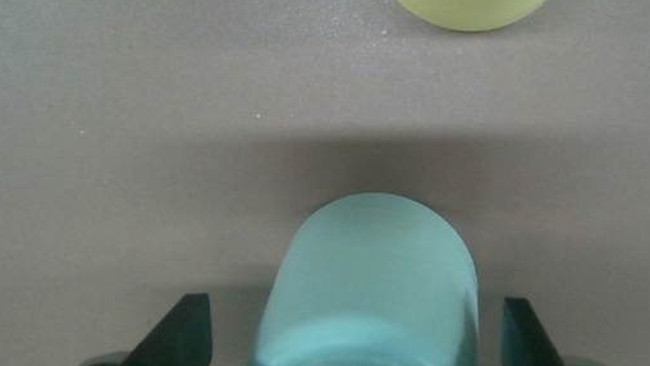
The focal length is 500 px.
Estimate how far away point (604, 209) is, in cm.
18.4
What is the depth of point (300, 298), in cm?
12.5
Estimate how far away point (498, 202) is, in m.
0.185
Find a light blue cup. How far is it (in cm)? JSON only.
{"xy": [367, 342], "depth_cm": 11.0}
